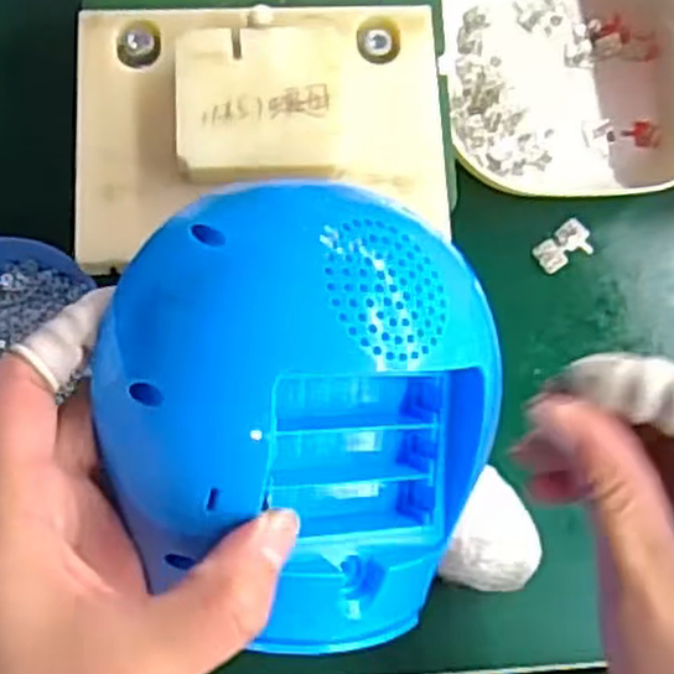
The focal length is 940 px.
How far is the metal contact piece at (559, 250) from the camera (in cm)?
45.9
